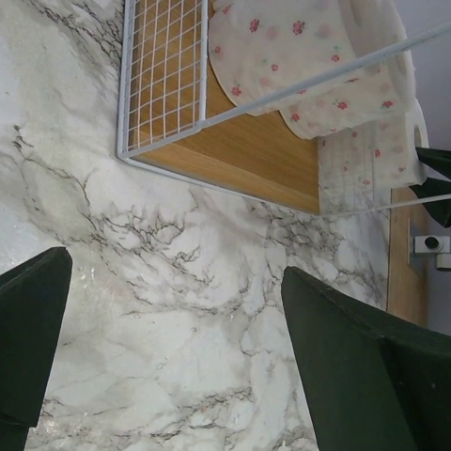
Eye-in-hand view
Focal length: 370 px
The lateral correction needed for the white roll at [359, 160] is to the right.
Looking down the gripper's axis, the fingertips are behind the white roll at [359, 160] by 27 centimetres.
